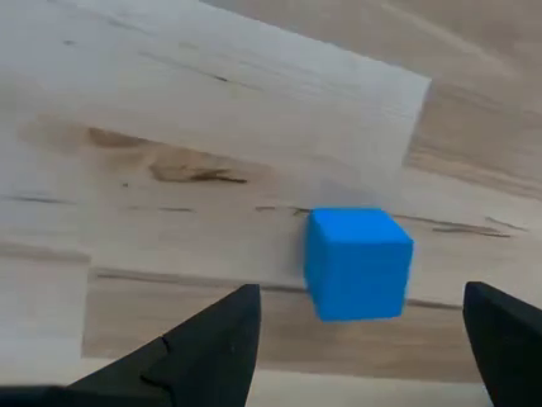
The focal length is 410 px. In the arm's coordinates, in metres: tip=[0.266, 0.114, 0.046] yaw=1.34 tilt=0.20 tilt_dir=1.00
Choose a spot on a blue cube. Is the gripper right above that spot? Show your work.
Blue cube: at (356, 261)
Spot straight below the gripper: (344, 253)
Offset right in the picture: about 0.004 m
Offset up in the picture: about -0.003 m
Picture right, in the arm's axes = (cos(yaw), sin(yaw)) = (cos(1.34), sin(1.34)) = (0.229, 0.973)
Picture up, in the arm's axes = (-sin(yaw), cos(yaw)) = (-0.973, 0.229)
Move = offset right * picture right + offset up * picture up = 0.004 * (0.229, 0.973) + (-0.003) * (-0.973, 0.229) = (0.004, 0.003) m
New position = tip + move = (0.266, 0.114) + (0.004, 0.003) = (0.270, 0.117) m
Length of the move = sqrt(0.004^2 + 0.003^2) = 0.005 m
Lined up (within 0.02 m)? 0.005 < 0.02, so yes
